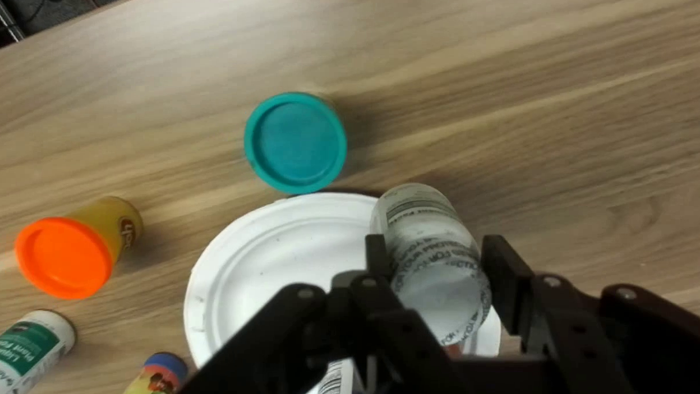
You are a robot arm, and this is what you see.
Query: How much more distant from the viewpoint is the bottle @ [429, 248] than the spot at [553, 315]? A rough figure will do. Tell me briefly.
Result: That's about 5 cm.
Query: How much more distant from the viewpoint is the spot at [121, 211] than the spot at [511, 331]? A rough figure will do. Tell me briefly.
Result: That's about 14 cm.
Query: How much more distant from the viewpoint is the spot at [149, 322] than the spot at [670, 314]? A rough figure will do. Tell me briefly.
Result: That's about 22 cm.
Query: the depth at the spot at [99, 267]? A rough figure will do. Tell me briefly.
Result: Looks like 24 cm.
Query: How far from the camera would you say the spot at [659, 86] is? A rough figure will do. Tell me briefly.
Result: The camera is 23 cm from the spot at [659, 86].
